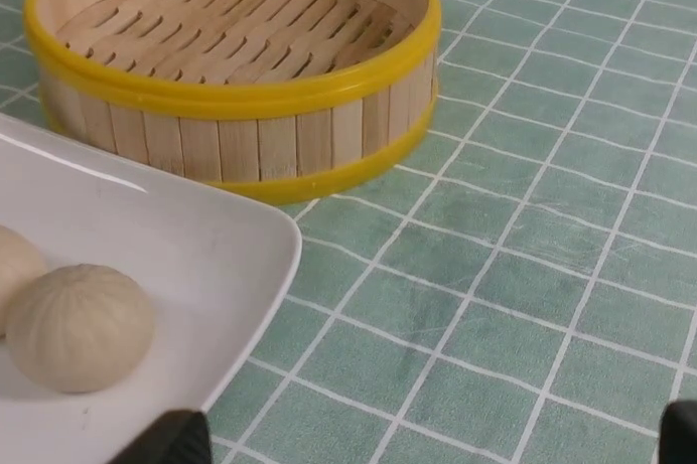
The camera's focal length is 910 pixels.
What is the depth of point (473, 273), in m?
0.430
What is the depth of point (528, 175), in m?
0.492
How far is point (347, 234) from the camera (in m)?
0.448
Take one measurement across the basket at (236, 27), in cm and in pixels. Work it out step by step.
Actual size ≈ 20.7 cm
Edges: (29, 40), (435, 71)
Size in the image = √((435 − 29)² + (71 − 40)²) = 407 px
